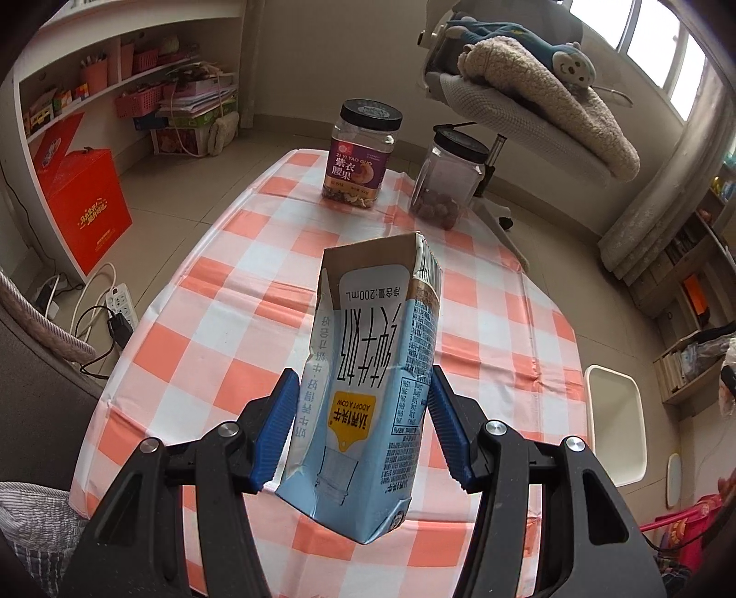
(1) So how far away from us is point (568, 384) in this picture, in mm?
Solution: roughly 338mm
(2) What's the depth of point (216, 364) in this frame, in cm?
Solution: roughly 26.3cm
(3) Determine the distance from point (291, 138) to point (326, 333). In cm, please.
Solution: roughly 135.8cm
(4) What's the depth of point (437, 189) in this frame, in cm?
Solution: roughly 42.6cm
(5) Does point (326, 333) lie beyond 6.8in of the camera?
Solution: no
